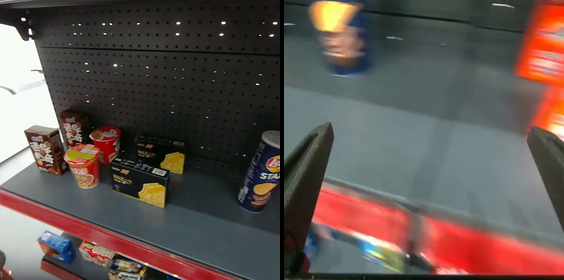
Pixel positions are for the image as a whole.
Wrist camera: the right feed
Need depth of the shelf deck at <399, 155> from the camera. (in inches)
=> 11.0 in.
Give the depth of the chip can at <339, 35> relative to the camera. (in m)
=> 0.344 m.
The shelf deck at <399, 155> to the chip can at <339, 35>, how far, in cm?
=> 19.2 cm.
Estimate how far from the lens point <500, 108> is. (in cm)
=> 34.4 cm.
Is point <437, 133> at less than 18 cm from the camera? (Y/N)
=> N.
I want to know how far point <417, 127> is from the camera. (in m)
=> 0.312 m.
